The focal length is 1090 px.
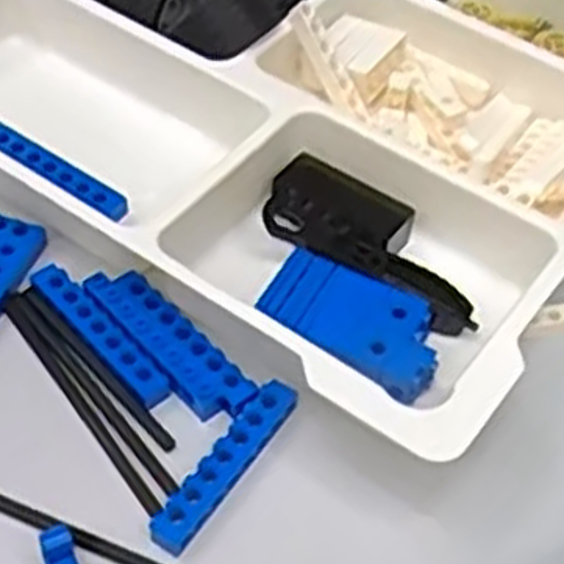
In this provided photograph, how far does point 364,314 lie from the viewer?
1.145 feet

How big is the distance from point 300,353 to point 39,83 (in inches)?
7.55

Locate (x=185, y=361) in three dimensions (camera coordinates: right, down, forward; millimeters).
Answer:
(-31, 25, 343)

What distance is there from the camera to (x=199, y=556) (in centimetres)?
30.9

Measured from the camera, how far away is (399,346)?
13.46 inches

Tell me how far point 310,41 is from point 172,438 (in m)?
0.17

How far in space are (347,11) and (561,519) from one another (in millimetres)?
222

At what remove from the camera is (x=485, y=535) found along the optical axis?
324mm

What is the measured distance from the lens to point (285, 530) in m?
0.32

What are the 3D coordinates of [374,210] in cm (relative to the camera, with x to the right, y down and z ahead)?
(3.2, -2.5, 38.3)

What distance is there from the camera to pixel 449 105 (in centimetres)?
41.5

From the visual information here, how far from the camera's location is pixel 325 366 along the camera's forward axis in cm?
31.7

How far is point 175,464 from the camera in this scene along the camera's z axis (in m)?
0.33

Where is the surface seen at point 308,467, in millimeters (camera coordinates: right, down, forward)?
(8, 56, 332)

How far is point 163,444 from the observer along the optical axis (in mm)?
328

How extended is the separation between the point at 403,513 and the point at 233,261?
0.11 m
